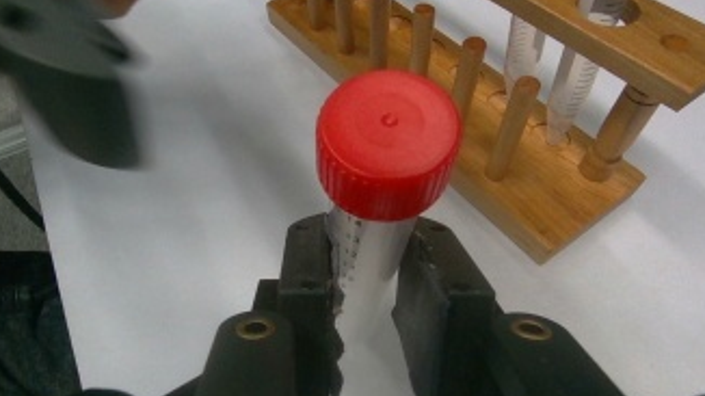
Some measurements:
0.03 m wide hole, the red cap seen at (388,120) pass or not
Yes.
Give me the depth of the red cap seen at (388,120).
0.054 m.
Report the depth value at the wooden rack seen at (543,189).
0.221 m.
